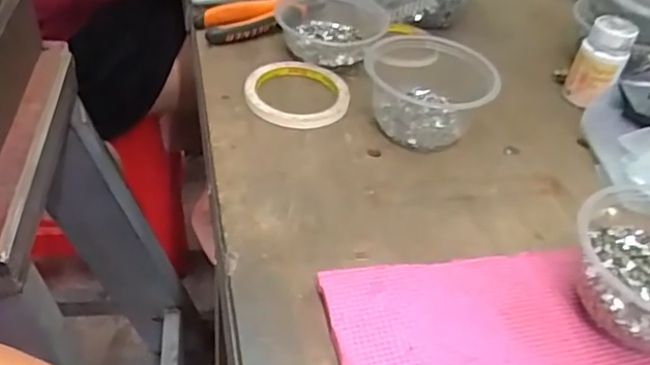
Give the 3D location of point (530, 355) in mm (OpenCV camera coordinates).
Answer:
(128, 108, 387)

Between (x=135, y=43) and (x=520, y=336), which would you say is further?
(x=135, y=43)

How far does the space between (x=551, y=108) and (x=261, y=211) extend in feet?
1.075

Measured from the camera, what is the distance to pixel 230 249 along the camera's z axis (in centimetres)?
43.2

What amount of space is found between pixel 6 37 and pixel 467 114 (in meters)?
0.425

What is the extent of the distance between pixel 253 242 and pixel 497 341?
0.178 m

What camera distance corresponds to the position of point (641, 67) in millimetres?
640

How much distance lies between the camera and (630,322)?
0.377 meters

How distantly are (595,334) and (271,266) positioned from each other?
8.62 inches

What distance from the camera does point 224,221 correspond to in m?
0.453

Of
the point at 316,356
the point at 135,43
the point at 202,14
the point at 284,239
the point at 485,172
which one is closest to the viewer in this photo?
the point at 316,356

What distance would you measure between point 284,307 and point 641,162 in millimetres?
350

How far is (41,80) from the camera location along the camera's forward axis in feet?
2.031

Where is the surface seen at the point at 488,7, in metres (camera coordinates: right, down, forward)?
(0.218, -0.235, 0.824)

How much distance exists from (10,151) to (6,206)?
59 millimetres

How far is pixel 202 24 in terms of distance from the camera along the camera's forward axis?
2.127ft

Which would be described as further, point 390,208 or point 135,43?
point 135,43

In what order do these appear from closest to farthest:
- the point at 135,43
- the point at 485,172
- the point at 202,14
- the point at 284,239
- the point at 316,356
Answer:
the point at 316,356 < the point at 284,239 < the point at 485,172 < the point at 202,14 < the point at 135,43

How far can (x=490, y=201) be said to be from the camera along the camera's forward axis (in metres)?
0.507

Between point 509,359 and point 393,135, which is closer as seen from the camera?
point 509,359

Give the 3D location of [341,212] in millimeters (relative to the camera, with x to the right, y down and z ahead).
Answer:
(12, 23, 473)

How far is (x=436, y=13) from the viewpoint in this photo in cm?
69.0

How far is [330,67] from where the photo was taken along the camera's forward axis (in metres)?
0.607
